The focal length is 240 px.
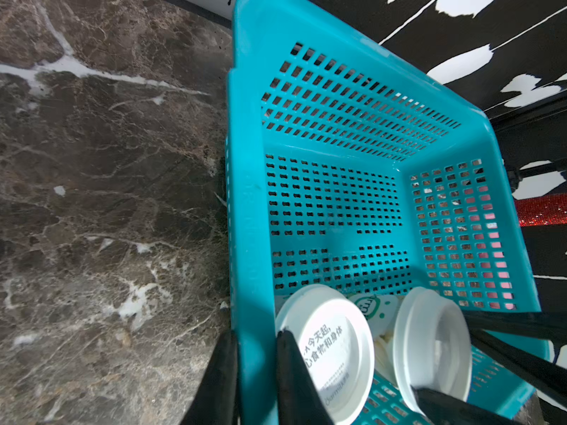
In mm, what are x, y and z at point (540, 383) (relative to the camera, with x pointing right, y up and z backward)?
(156, -99, -167)

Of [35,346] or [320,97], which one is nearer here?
[35,346]

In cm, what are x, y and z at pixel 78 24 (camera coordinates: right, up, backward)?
(-15.1, 12.9, -15.7)

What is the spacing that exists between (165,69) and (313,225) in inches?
7.64

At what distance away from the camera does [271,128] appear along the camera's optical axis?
0.734 feet

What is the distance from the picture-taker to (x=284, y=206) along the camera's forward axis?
0.24 meters

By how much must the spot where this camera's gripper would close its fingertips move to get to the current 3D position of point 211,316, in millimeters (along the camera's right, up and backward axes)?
(-47, -27, -85)

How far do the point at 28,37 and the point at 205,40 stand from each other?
13.1 cm

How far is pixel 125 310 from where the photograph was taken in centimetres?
14.9

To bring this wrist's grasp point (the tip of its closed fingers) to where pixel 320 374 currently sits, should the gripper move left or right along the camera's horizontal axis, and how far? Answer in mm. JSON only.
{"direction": "right", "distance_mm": 30}

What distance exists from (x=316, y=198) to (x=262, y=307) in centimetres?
19.2

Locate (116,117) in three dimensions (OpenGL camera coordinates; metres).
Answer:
(-0.124, 0.066, -0.163)

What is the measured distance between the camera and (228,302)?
190 millimetres

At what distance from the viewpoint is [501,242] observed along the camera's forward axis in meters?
0.30

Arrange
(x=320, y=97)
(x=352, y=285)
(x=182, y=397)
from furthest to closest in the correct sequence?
1. (x=352, y=285)
2. (x=320, y=97)
3. (x=182, y=397)

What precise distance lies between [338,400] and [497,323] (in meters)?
0.12

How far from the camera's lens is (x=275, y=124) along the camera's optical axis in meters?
0.22

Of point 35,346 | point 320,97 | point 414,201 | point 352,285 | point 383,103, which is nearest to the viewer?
point 35,346

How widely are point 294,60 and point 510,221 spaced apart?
0.30 meters

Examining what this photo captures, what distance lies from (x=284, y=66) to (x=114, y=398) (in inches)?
9.17

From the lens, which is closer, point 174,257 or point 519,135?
point 174,257

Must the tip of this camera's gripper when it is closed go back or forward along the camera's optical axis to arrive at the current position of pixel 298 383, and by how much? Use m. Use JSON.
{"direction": "back", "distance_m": 0.028}

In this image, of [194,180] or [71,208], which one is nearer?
[71,208]

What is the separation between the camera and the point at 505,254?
11.76 inches

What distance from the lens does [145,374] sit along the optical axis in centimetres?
15.0

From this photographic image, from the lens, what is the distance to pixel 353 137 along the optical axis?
27.2cm

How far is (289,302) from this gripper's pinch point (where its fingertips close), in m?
0.05
